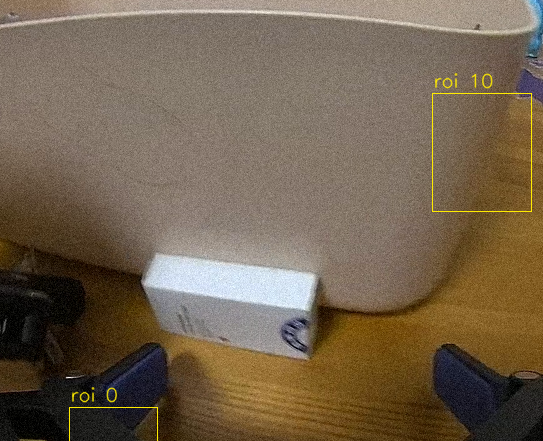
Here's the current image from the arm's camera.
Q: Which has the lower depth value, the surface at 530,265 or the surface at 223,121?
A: the surface at 223,121
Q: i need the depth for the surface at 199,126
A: about 12.3 centimeters
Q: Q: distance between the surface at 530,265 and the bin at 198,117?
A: about 16.9 centimeters
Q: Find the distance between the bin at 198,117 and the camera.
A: about 12.1 centimeters
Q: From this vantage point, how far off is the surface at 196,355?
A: about 16.8 centimeters
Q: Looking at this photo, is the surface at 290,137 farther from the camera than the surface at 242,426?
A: no
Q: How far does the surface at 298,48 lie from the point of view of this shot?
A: about 10.1 centimeters
